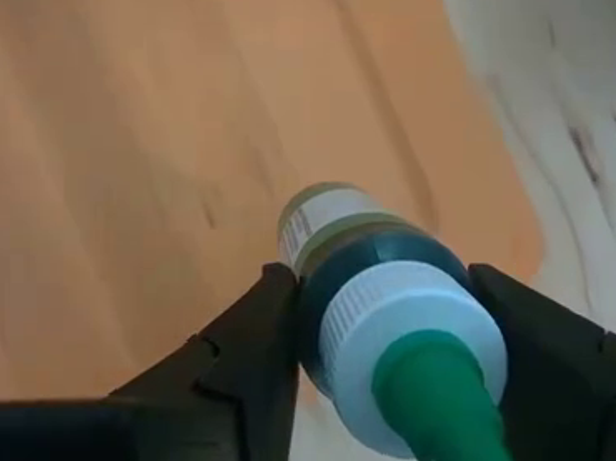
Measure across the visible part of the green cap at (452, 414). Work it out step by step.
Real size ≈ 1.2 cm
Edges: (402, 435), (491, 399)
Size in the image = √((491 - 402)² + (435 - 399)²) = 96 px
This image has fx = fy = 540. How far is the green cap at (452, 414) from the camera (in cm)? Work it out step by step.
Depth = focal length · real size / size in the image = 540 · 1.2 / 96 = 6.8 cm
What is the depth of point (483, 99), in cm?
23.6
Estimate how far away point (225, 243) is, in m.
0.22
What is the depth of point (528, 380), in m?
0.08
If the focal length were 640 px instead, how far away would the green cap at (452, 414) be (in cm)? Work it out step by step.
Depth = focal length · real size / size in the image = 640 · 1.2 / 96 = 8.0 cm
